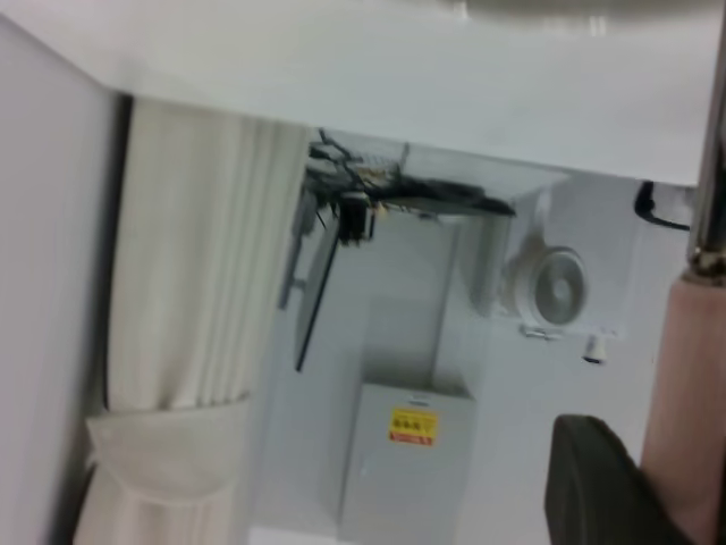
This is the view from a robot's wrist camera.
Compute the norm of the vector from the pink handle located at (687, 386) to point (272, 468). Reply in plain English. Taking depth into account, the pink handle located at (687, 386) and point (272, 468) are 304.1 centimeters apart.
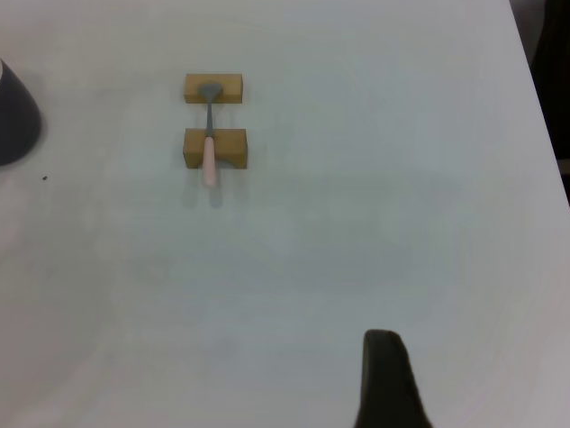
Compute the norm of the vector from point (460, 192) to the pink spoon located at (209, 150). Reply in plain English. Taking depth into account, point (460, 192) and the pink spoon located at (209, 150) are 25.0 centimeters apart.
